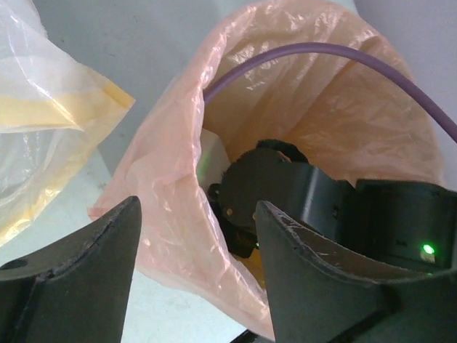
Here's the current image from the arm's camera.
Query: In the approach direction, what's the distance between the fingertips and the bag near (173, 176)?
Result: About 26 mm
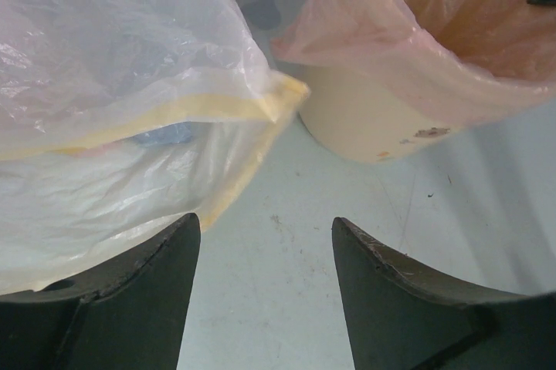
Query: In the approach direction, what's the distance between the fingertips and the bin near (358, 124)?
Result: About 213 mm
